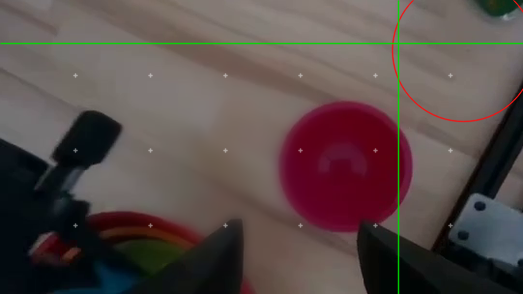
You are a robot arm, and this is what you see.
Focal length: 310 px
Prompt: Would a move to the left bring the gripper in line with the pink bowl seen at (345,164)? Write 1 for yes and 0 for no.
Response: 0

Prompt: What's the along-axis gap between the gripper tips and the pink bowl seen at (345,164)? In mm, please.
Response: 198

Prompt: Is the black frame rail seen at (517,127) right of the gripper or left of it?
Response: right

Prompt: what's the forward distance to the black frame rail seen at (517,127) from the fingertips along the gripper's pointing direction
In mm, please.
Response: 182

